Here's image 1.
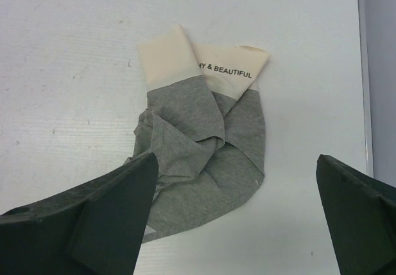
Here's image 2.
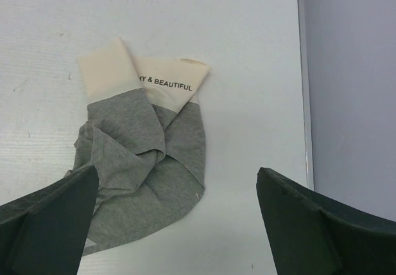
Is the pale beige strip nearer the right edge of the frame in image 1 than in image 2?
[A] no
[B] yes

B

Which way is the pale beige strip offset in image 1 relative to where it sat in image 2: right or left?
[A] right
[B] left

A

